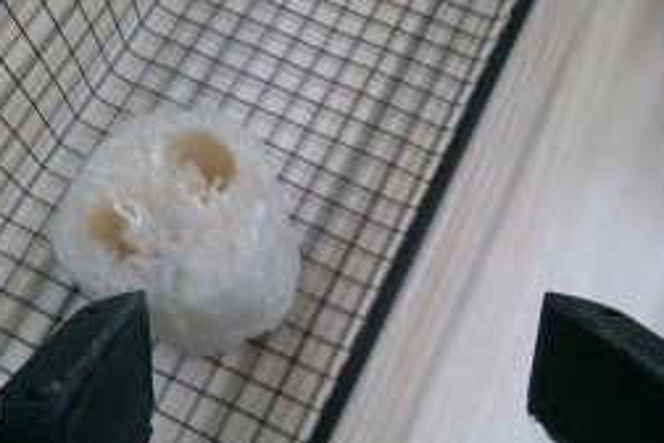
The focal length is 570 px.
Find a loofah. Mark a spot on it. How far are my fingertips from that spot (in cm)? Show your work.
Where the fingertips would meet: pixel (341, 331), depth ≈ 11.4 cm
Loofah: pixel (175, 230), depth ≈ 14.5 cm
Ahead = object depth − fingertip depth = 14.5 − 11.4 = 3.1 cm
Right of the fingertips ≈ -3.9 cm
Down from the fingertips ≈ -2.3 cm
Total distance = √(ahead² + right² + down²) = √(3.1² + (-3.9)² + (-2.3)²) = 5.5 cm
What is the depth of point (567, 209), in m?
0.238
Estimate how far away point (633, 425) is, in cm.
7.5
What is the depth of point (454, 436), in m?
0.214
